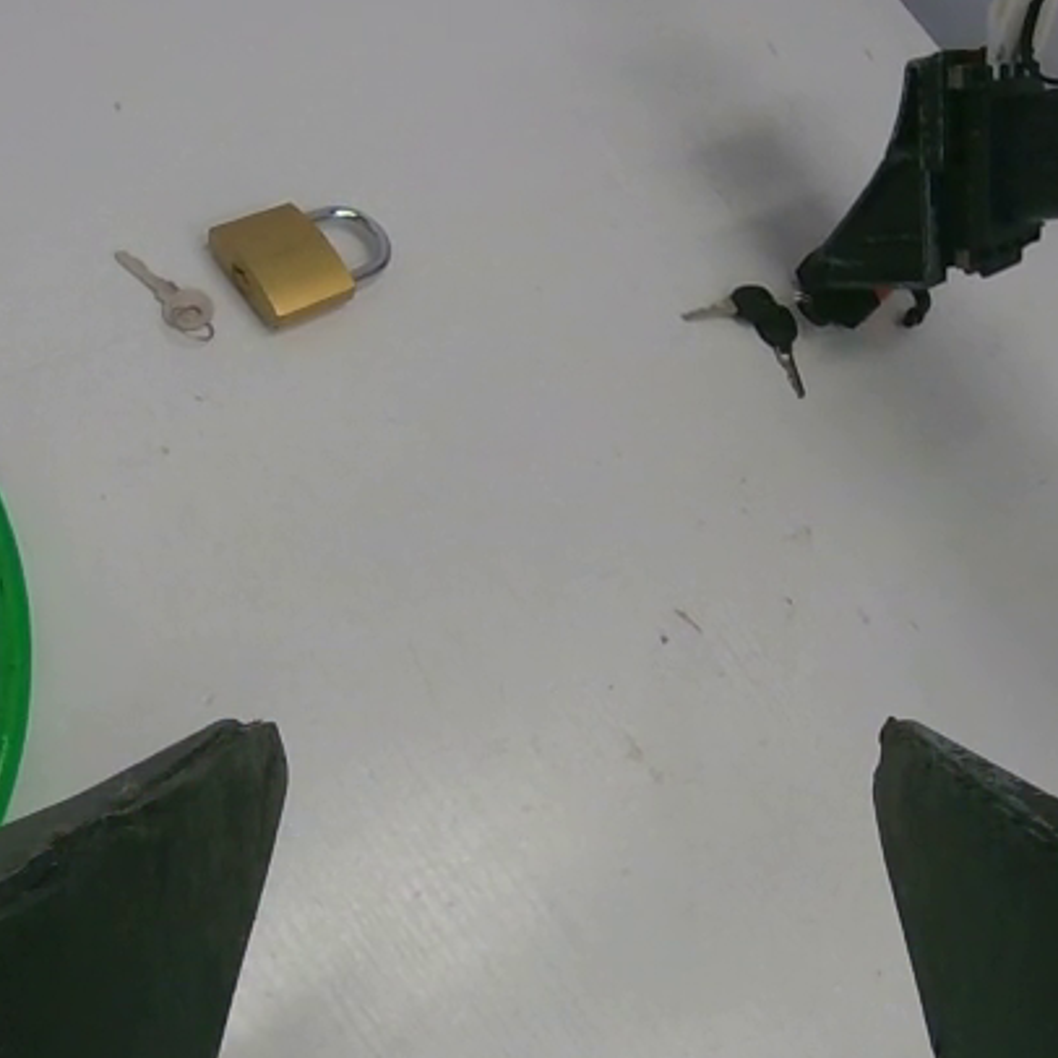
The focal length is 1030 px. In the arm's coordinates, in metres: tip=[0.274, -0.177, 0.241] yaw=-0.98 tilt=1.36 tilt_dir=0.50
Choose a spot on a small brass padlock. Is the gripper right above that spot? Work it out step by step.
Small brass padlock: pixel (277, 256)
Going straight down, the gripper lands at: (311, 952)
Error right in the picture ≈ -0.052 m
Error up in the picture ≈ 0.262 m
Picture right, in the arm's axes = (cos(yaw), sin(yaw)) = (cos(-0.98), sin(-0.98)) = (0.557, -0.830)
Picture up, in the arm's axes = (-sin(yaw), cos(yaw)) = (0.830, 0.557)
Move = error right × picture right + error up × picture up = -0.052 × (0.557, -0.830) + 0.262 × (0.830, 0.557) = (0.188, 0.189) m
Goal = tip + move = (0.274, -0.177) + (0.188, 0.189) = (0.462, 0.012) m
Length of the move = √(0.188² + 0.189²) = 0.267 m
Lined up (within 0.02 m)? 0.267 ≥ 0.02, so no
